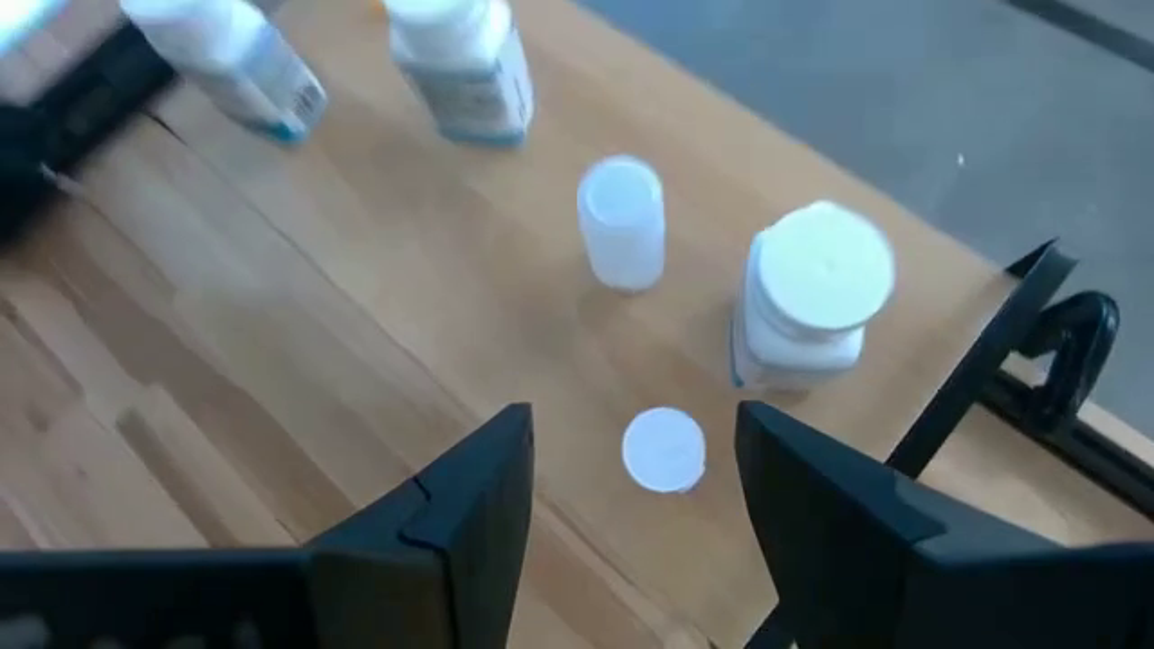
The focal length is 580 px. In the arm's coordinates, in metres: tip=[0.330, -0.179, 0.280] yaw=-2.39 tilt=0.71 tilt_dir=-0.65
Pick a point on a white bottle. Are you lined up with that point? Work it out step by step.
White bottle: at (815, 289)
Spot straight below the gripper: (660, 468)
Offset right in the image: about 0.048 m
Offset up in the image: about 0.048 m
Image right, in the arm's axes = (cos(yaw), sin(yaw)) = (cos(-2.39), sin(-2.39)) = (-0.731, -0.683)
Image up, in the arm's axes = (-sin(yaw), cos(yaw)) = (0.683, -0.731)
Move = offset right * image right + offset up * image up = 0.048 * (-0.731, -0.683) + 0.048 * (0.683, -0.731) = (-0.002, -0.068) m
New position = tip + move = (0.330, -0.179) + (-0.002, -0.068) = (0.328, -0.247) m
Distance to move = sqrt((-0.002)^2 + (-0.068)^2) = 0.068 m
Lined up (within 0.02 m)? 0.068 >= 0.02, so no
